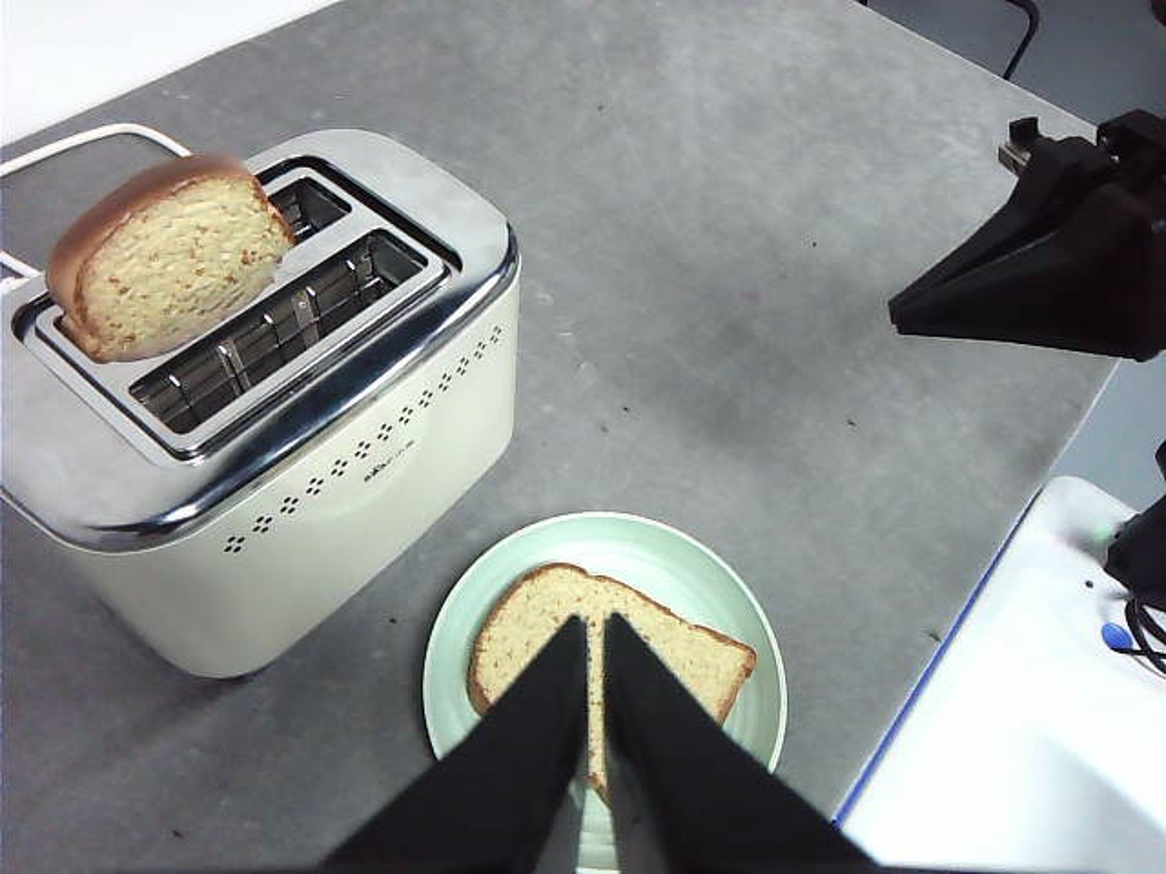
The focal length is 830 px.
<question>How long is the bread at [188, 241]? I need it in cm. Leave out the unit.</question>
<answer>10.4</answer>
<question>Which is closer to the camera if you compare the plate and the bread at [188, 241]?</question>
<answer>bread</answer>
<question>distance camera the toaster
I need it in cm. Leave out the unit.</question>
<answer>32.8</answer>
